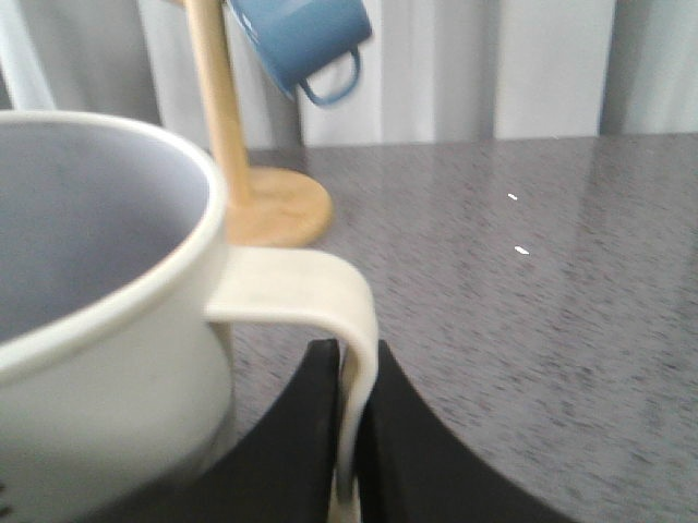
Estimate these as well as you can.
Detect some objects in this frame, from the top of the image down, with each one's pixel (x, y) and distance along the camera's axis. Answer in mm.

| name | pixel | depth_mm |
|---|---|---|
| blue mug | [292, 39] | 301 |
| wooden mug rack | [267, 206] | 370 |

